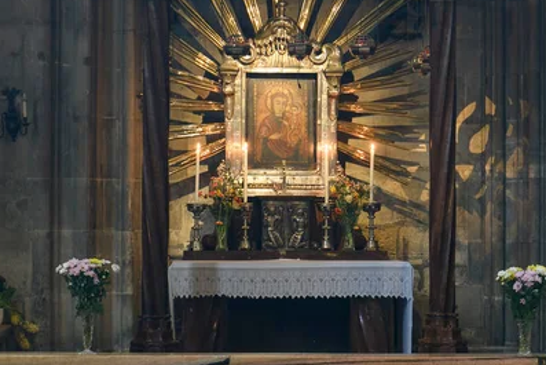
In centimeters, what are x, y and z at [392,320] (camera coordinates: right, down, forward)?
(112, 129, 1184)

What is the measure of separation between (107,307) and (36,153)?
1.82 metres

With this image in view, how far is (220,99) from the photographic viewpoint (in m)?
13.9

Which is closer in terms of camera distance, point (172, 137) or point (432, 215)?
point (432, 215)

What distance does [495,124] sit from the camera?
13.6 m

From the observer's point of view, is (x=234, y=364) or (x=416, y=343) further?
(x=416, y=343)

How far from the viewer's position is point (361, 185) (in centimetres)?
1303

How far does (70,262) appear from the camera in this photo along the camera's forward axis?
34.9 feet

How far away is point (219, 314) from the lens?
38.7 feet

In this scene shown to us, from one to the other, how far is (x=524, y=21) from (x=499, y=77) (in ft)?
2.13

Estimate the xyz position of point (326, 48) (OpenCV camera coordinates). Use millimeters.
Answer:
(567, -1409, 13423)

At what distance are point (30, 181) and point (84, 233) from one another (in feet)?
2.49

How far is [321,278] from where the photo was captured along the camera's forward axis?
11.8 meters

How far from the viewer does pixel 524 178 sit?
13338mm

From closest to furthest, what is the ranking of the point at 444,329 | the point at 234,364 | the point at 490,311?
the point at 234,364 → the point at 444,329 → the point at 490,311

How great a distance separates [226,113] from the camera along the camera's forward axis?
13401mm

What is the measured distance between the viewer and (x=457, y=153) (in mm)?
13668

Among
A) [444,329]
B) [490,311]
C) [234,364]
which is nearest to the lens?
[234,364]

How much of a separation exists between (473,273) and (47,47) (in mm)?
5047

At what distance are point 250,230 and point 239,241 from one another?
0.23 metres

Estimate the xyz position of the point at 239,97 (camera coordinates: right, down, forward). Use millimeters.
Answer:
(-347, -897, 13391)

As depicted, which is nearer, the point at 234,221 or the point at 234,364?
the point at 234,364

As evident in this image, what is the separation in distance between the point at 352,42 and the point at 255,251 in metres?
2.86
